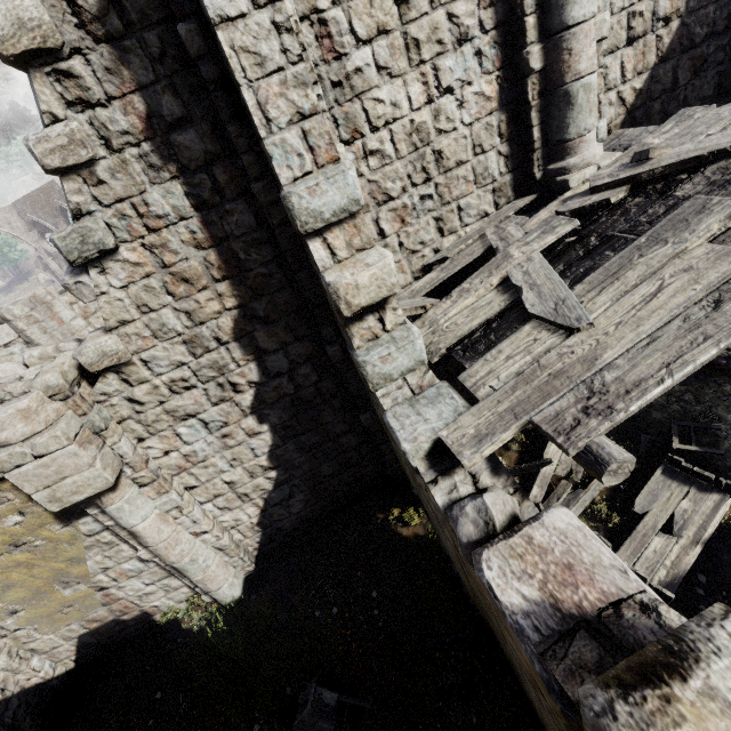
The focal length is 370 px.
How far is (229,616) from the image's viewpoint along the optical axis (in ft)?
25.6

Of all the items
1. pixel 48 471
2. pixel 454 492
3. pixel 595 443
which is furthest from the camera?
pixel 48 471

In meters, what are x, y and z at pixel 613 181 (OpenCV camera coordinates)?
(3.29, -2.44, 4.84)

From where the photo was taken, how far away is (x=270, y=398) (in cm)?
671

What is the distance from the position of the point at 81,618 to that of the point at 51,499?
436 cm

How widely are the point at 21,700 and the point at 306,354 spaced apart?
9411 millimetres

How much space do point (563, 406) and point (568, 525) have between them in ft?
3.33

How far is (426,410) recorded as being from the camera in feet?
12.9

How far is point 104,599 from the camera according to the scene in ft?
25.4

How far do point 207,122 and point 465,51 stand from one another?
372cm

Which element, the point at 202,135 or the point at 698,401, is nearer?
the point at 202,135

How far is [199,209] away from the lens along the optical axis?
200 inches

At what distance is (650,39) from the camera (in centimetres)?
582

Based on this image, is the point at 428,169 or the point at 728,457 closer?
the point at 428,169

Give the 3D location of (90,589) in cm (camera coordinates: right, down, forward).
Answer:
(-565, 462, 752)

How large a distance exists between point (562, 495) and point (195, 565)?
23.3ft

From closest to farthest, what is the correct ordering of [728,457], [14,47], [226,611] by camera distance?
[14,47]
[728,457]
[226,611]

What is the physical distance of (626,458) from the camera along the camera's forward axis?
2684 millimetres

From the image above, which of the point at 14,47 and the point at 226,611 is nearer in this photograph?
the point at 14,47

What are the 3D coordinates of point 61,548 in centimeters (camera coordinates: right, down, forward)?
(-572, 344, 686)

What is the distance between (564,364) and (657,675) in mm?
2421

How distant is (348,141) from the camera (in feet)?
17.2

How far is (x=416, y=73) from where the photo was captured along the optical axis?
5113 millimetres
